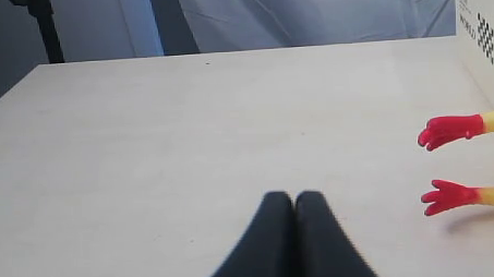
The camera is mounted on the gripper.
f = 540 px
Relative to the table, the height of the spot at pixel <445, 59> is 0.0 cm.
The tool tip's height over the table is 19.3 cm.
